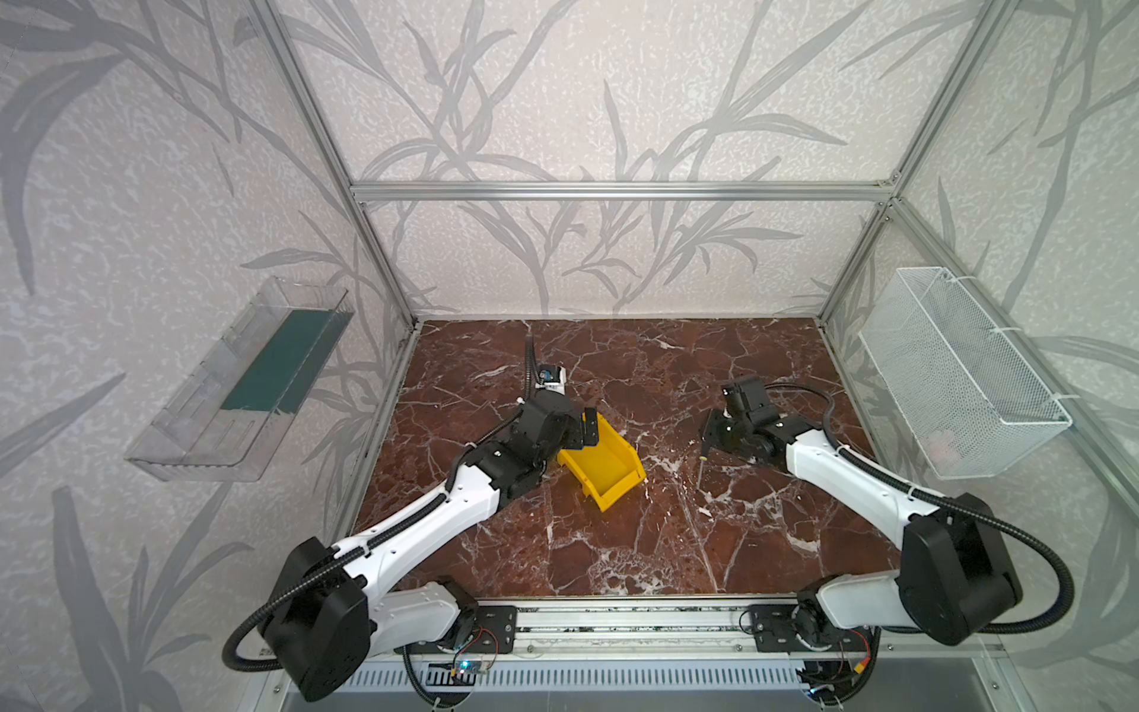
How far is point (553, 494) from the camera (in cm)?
91.4
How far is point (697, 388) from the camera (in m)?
1.091
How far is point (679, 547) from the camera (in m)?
0.844
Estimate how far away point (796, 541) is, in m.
0.857
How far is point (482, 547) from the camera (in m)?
0.846
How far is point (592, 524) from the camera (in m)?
0.874
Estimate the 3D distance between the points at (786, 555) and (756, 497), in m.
0.120
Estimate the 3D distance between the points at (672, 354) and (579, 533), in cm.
51.8
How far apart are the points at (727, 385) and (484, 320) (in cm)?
77.4
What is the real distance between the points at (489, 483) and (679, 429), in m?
0.568
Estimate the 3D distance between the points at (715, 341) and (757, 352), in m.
0.113
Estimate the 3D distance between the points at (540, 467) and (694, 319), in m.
0.770
